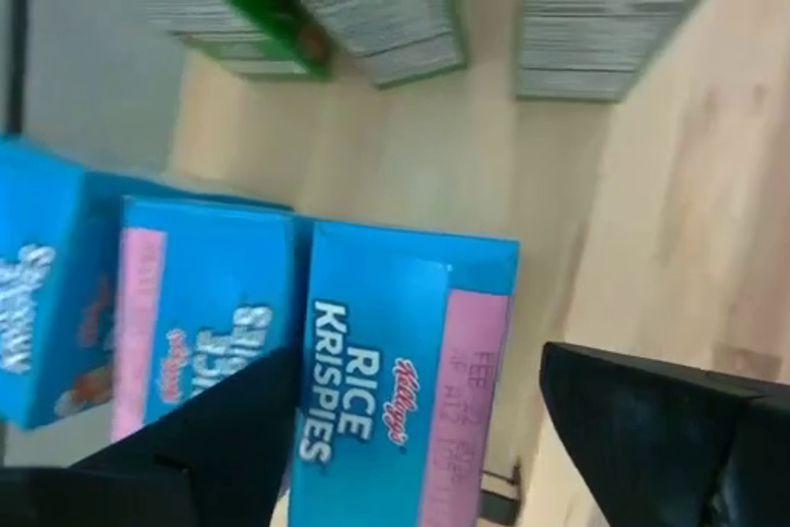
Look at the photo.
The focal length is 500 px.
Distance from the fingertips to the blue box at pixel (405, 384): 1.0 centimeters.
